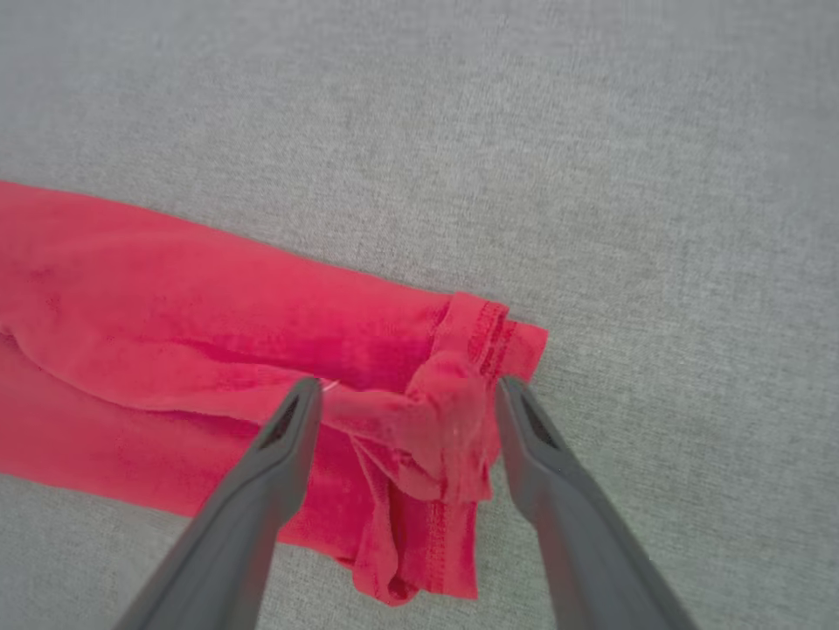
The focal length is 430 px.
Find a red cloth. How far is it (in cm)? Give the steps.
Location: (147, 325)
Opposite edges: (124, 499), (196, 224)
Size in the image = √((196 − 124)² + (499 − 224)²) = 284 px
True size ≈ 12.3 cm
Distance from the camera = focal length × true size ÷ size in the image = 430 × 12.3 ÷ 284 = 18.6 cm
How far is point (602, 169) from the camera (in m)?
0.185
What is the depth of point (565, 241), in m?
0.179
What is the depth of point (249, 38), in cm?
24.2
